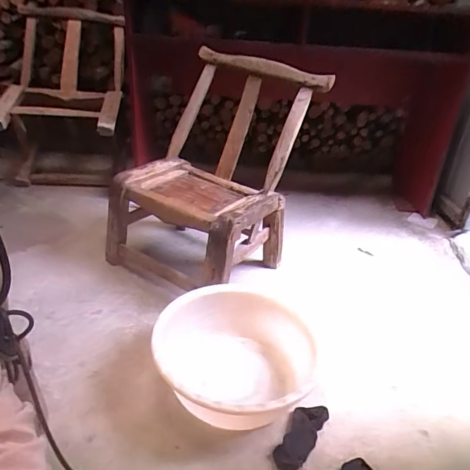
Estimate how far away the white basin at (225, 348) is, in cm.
87.4
